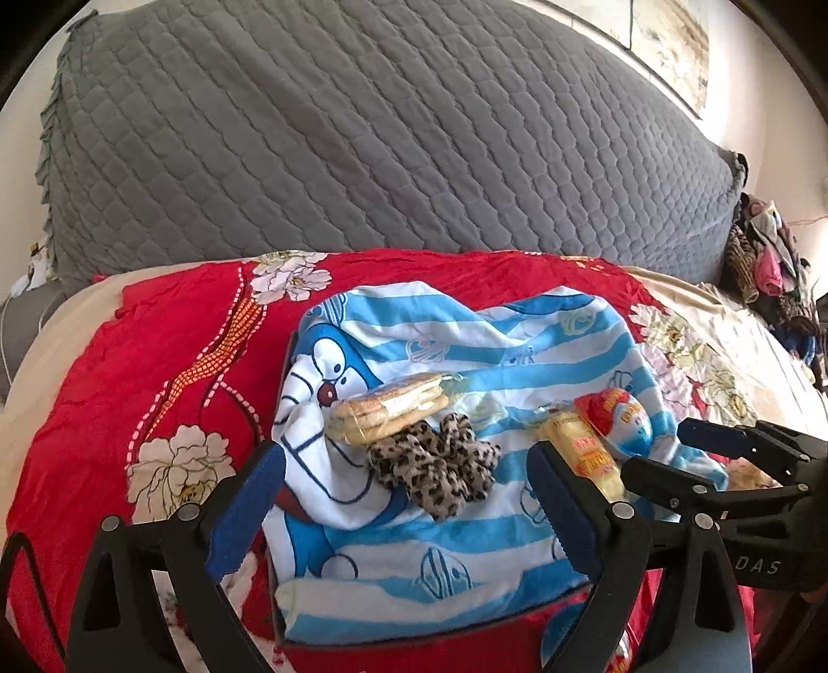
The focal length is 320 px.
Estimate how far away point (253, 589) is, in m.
0.11
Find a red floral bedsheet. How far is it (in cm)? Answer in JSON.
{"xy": [155, 372], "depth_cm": 20.7}
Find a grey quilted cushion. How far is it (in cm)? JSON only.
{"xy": [362, 145], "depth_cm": 39.4}
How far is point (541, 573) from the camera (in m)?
0.11
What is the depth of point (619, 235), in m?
0.60
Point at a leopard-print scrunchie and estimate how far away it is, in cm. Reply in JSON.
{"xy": [434, 467], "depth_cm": 15.1}
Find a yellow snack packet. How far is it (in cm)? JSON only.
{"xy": [591, 456], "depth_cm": 17.9}
